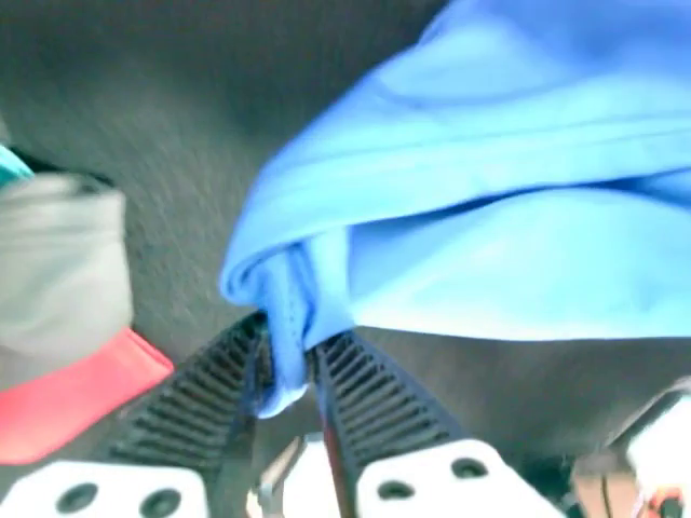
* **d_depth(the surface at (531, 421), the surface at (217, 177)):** 3.8 cm
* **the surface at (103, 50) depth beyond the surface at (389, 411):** 10.5 cm
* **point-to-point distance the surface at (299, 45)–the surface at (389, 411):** 15.2 cm
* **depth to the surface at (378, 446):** 8.2 cm
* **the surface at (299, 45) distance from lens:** 19.2 cm
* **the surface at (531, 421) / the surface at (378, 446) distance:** 20.2 cm
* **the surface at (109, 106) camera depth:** 20.4 cm
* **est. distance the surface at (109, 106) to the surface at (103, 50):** 2.2 cm
